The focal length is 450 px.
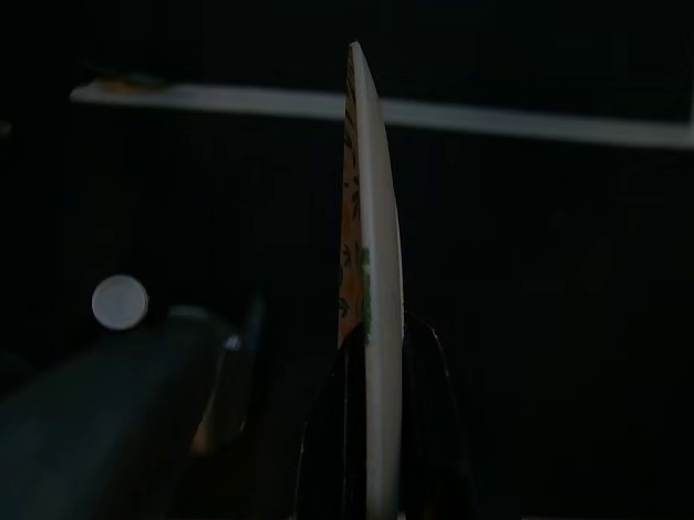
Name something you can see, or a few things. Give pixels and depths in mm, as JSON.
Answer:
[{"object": "thin flat packet", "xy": [366, 251], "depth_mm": 76}]

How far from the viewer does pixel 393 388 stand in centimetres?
7.1

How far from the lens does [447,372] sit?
76 mm

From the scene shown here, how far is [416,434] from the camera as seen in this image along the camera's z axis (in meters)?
0.066

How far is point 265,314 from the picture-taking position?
55.9 centimetres

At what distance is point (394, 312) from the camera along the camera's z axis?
7.7 cm

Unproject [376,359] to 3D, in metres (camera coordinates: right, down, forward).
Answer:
(0.005, 0.016, 0.071)

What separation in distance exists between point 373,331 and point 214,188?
0.538m

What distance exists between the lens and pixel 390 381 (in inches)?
2.80

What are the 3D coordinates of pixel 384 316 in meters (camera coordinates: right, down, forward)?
(0.006, 0.009, 0.074)

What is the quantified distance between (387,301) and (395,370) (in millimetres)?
11

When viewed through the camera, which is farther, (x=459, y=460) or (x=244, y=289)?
(x=244, y=289)

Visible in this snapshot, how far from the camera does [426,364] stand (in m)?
0.076

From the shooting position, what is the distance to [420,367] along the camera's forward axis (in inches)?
2.97

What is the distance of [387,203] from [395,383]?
0.103 ft

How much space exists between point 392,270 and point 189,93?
58.3cm
